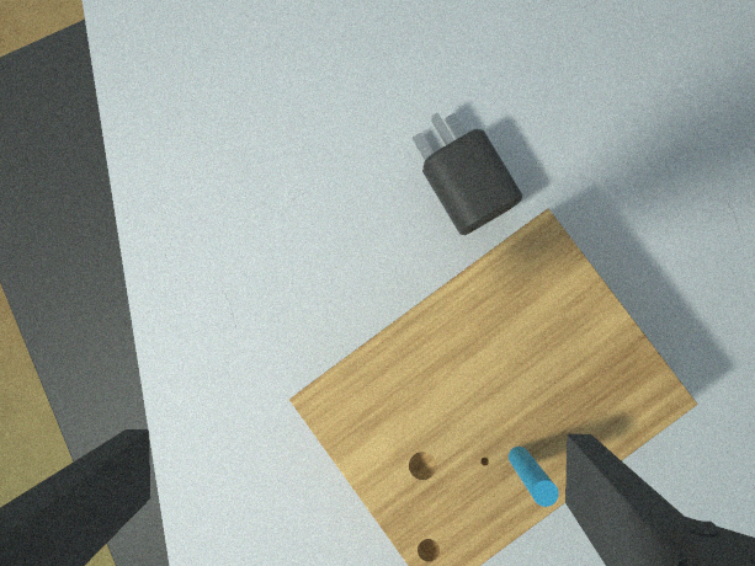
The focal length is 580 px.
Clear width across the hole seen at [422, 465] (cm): 1.4
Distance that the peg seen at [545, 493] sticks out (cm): 5.7
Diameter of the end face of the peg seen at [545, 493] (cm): 1.0
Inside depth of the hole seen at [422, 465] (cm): 1.1
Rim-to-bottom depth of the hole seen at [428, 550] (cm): 1.2
